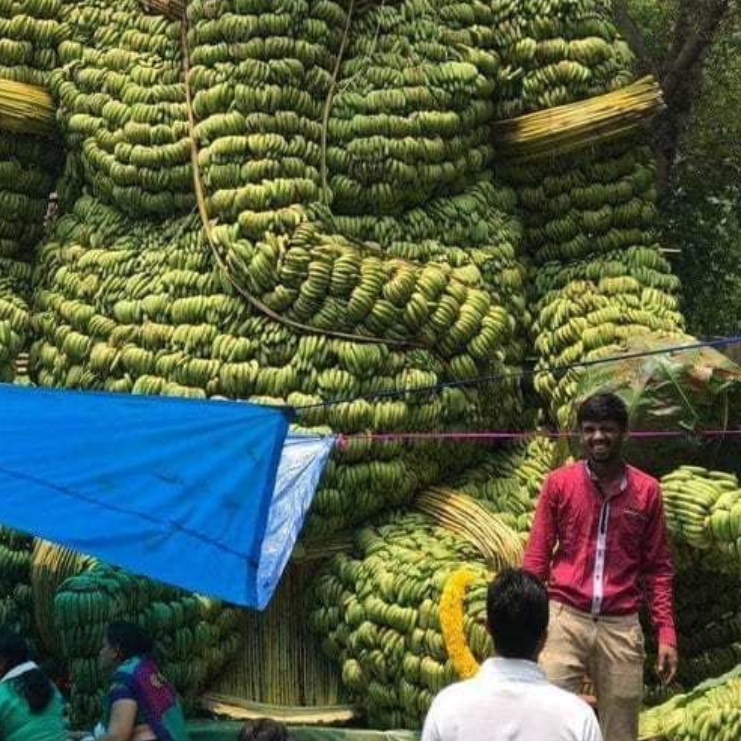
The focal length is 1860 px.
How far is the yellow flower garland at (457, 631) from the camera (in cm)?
661.3
